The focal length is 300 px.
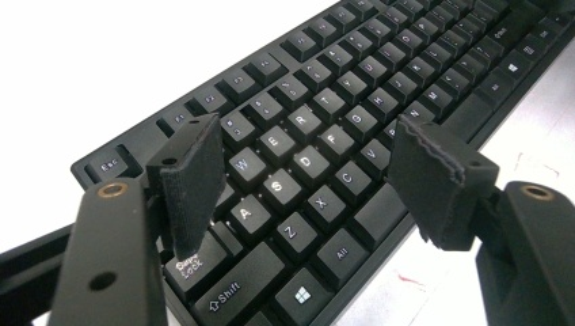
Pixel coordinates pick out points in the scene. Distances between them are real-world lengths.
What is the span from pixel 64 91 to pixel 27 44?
4.9 cm

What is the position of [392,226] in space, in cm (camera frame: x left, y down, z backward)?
(-4.8, 2.9, -13.3)

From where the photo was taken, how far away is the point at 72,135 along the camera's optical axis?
0.518ft

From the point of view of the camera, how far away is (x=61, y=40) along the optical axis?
0.616ft

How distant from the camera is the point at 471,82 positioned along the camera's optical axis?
0.177m

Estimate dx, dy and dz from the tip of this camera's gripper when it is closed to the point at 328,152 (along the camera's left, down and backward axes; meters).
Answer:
(-0.016, 0.000, -0.038)

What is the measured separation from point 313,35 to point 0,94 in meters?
0.183

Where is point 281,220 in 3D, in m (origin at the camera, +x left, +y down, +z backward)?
(0.003, 0.026, -0.132)

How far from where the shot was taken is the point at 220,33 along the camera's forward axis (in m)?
0.203

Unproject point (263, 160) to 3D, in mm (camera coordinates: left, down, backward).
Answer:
(12, -1, -142)

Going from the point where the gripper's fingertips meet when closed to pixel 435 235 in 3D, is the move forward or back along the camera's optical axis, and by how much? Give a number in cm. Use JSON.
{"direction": "back", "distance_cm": 2.5}

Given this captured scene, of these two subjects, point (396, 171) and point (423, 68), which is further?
point (423, 68)

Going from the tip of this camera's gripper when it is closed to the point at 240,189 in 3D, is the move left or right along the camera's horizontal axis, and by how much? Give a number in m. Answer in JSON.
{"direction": "left", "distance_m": 0.026}

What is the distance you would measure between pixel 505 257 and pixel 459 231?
0.63 inches

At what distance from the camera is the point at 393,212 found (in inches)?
5.33

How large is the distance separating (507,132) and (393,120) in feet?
0.286

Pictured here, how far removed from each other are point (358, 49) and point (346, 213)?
0.331ft

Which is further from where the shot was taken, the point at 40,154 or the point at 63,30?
the point at 63,30

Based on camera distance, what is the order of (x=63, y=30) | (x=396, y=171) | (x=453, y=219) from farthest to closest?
(x=63, y=30)
(x=396, y=171)
(x=453, y=219)

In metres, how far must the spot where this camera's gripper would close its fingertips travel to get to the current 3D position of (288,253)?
0.046

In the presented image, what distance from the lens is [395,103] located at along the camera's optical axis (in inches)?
6.31

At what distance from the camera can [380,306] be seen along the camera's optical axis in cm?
13.2

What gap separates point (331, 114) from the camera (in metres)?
0.153

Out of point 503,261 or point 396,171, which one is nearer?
point 503,261

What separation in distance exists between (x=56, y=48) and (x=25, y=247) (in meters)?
0.175

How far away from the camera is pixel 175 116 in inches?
5.71

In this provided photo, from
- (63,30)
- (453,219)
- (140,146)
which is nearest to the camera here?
(453,219)
